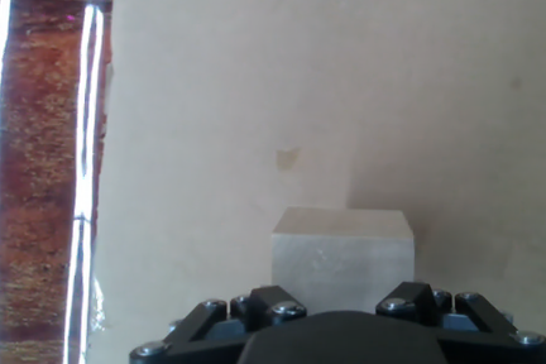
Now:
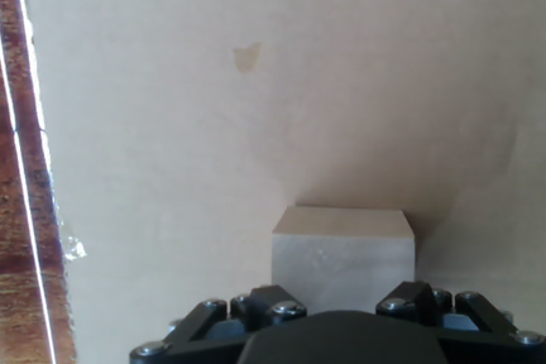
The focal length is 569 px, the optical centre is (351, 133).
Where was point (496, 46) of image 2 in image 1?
[497, 169]
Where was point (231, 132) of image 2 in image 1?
[264, 222]
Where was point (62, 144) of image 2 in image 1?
[111, 221]
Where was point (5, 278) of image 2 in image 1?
[29, 345]
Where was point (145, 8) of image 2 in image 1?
[208, 111]
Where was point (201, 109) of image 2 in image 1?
[241, 200]
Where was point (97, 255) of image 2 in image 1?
[122, 329]
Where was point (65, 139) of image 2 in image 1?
[114, 217]
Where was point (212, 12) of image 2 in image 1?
[264, 119]
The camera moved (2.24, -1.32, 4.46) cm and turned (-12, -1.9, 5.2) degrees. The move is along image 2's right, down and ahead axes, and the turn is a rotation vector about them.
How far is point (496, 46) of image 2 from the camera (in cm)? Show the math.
In image 1: (497, 169)
Lens distortion: small
Corrected for the turn = (497, 169) rotated by (12, 1.9, -5.2) degrees = (516, 34)
Shift in x = 516 - 496 = 20 px
Pixels from centre = 516 - 351 = 165 px
Depth = (focal length · move right - pixels from centre · move ahead) / shift = (569 · 2.24 - 165 · 4.46) / 20 = (1274.56 - 735.9) / 20 = 538.66 / 20 = 26.9 cm
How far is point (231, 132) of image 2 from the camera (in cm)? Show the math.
In image 1: (264, 222)
Lens distortion: small
Corrected for the turn = (264, 222) rotated by (12, 1.9, -5.2) degrees = (287, 109)
Shift in x = 287 - 231 = 56 px
Pixels from centre = 287 - 351 = -64 px
Depth = (focal length · move right - pixels from centre · move ahead) / shift = (569 · 2.24 - (-64) · 4.46) / 56 = (1274.56 - (-285.44)) / 56 = 1560 / 56 = 27.9 cm
